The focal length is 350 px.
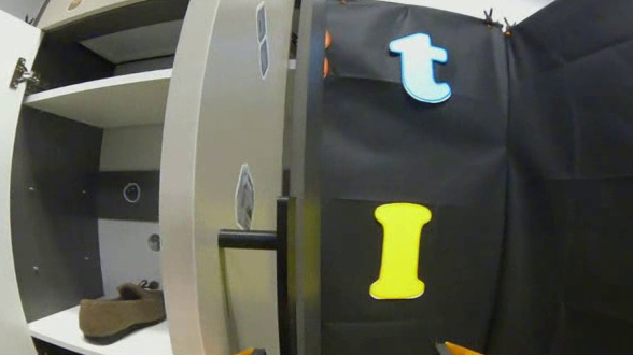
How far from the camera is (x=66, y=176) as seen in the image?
0.59 m

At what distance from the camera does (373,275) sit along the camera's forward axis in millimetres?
911

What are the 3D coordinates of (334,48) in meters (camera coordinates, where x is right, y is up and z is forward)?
(0.047, 0.442, 0.970)

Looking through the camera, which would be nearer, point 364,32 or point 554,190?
point 554,190

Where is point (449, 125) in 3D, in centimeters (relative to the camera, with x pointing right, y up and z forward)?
(38.7, 17.9, 94.3)

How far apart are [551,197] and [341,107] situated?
0.64 m

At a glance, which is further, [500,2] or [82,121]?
[500,2]

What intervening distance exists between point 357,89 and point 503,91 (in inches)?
18.70

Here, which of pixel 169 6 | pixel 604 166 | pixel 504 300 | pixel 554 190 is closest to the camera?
pixel 169 6

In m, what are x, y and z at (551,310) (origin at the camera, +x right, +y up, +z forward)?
(0.587, -0.372, 0.649)

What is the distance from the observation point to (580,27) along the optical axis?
0.60 meters

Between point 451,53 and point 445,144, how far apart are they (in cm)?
35.4

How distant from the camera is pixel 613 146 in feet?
1.75

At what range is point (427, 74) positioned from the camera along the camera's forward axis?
959mm

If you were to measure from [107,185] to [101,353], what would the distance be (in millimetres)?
434

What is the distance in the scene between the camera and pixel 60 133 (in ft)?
1.85

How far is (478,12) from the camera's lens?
1028 millimetres

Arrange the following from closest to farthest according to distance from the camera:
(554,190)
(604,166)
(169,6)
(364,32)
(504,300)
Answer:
(169,6) → (604,166) → (554,190) → (504,300) → (364,32)

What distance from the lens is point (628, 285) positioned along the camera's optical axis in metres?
0.44

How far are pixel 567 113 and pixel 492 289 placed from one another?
2.071ft

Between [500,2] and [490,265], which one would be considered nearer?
[490,265]

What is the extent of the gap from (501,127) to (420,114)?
268 millimetres

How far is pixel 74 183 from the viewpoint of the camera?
24.23 inches
